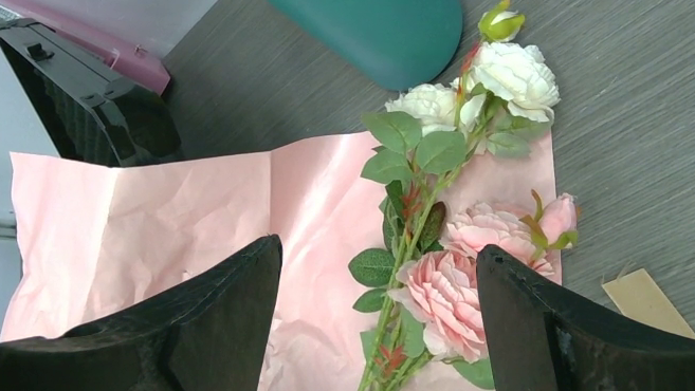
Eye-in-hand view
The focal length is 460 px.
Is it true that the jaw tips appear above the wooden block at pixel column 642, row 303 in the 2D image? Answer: Yes
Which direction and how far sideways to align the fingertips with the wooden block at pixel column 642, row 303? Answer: Right 157 mm
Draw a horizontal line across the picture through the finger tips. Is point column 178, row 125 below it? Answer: No
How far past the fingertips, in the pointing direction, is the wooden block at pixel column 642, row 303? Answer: ~44 mm
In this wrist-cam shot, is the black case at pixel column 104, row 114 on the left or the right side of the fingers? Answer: Left
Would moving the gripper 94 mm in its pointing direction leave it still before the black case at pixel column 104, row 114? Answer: Yes
